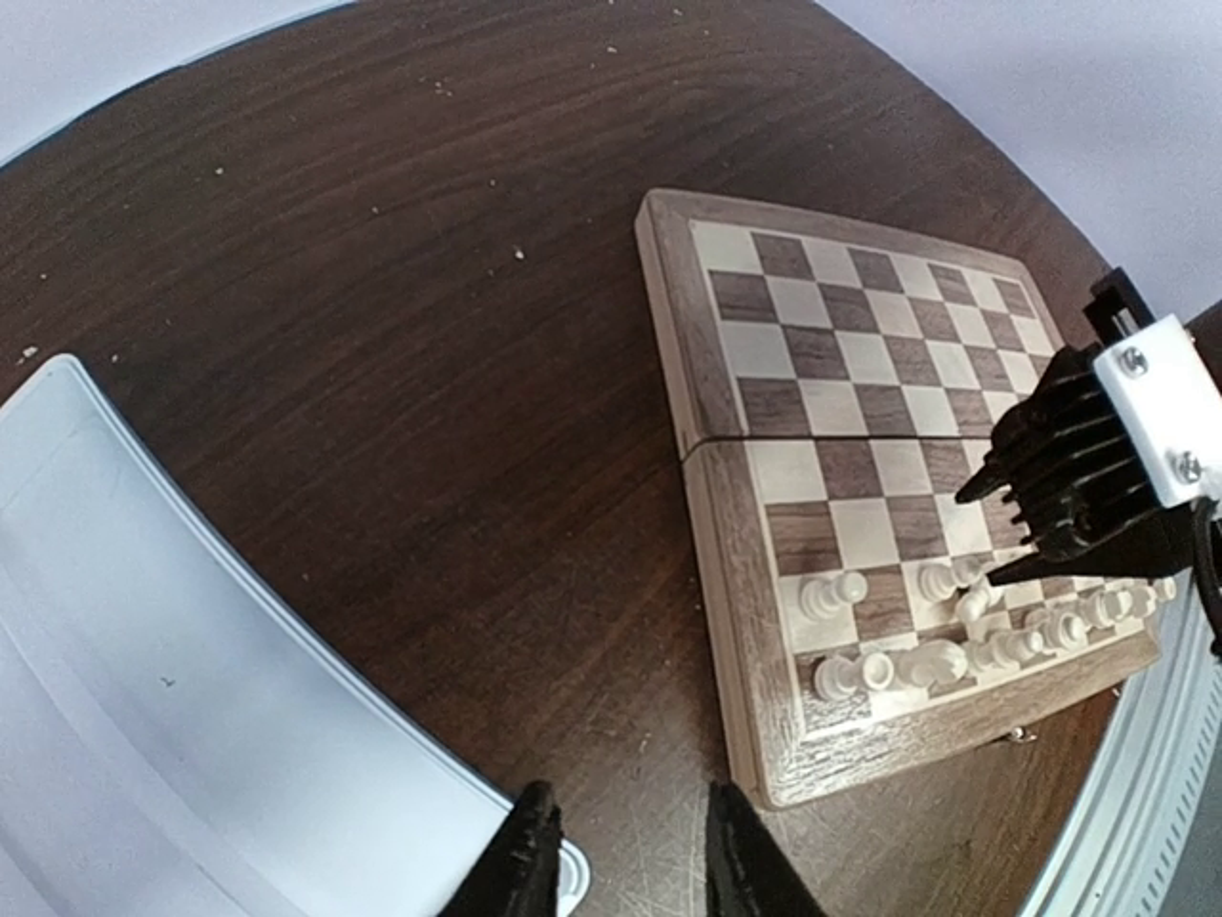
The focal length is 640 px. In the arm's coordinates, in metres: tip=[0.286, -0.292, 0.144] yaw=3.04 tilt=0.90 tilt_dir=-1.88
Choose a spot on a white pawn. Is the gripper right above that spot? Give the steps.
White pawn: pixel (825, 597)
Spot straight below the gripper: (542, 784)
Error right in the image ≈ 0.104 m
Error up in the image ≈ 0.069 m
Image right, in the arm's axes = (cos(yaw), sin(yaw)) = (cos(3.04), sin(3.04)) = (-0.995, 0.101)
Image up, in the arm's axes = (-sin(yaw), cos(yaw)) = (-0.101, -0.995)
Move = error right · image right + error up · image up = 0.104 · (-0.995, 0.101) + 0.069 · (-0.101, -0.995) = (-0.110, -0.058) m
New position = tip + move = (0.286, -0.292) + (-0.110, -0.058) = (0.176, -0.350) m
Distance to move = √((-0.110)² + (-0.058)²) = 0.124 m
Lined up (within 0.02 m)? 0.124 ≥ 0.02, so no
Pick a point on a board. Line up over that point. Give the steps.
Board: pixel (846, 358)
Spot straight below the gripper: (542, 784)
Error right in the image ≈ 0.131 m
Error up in the image ≈ 0.185 m
Image right, in the arm's axes = (cos(yaw), sin(yaw)) = (cos(3.04), sin(3.04)) = (-0.995, 0.101)
Image up, in the arm's axes = (-sin(yaw), cos(yaw)) = (-0.101, -0.995)
Move = error right · image right + error up · image up = 0.131 · (-0.995, 0.101) + 0.185 · (-0.101, -0.995) = (-0.149, -0.171) m
New position = tip + move = (0.286, -0.292) + (-0.149, -0.171) = (0.137, -0.463) m
Distance to move = √((-0.149)² + (-0.171)²) = 0.227 m
Lined up to begin with (within 0.02 m)? 0.227 ≥ 0.02, so no
